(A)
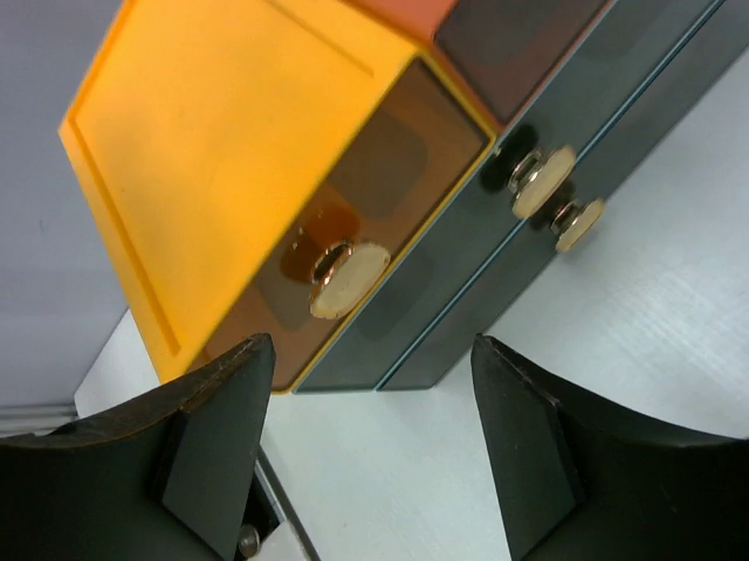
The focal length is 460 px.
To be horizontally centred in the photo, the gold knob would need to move left.
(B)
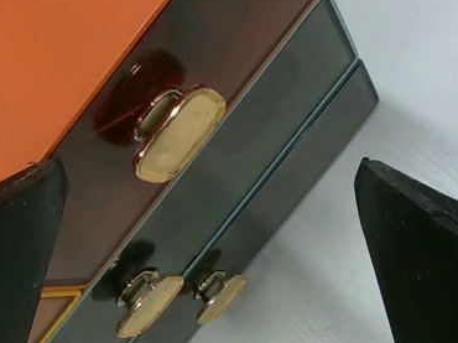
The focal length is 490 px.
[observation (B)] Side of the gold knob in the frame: left.
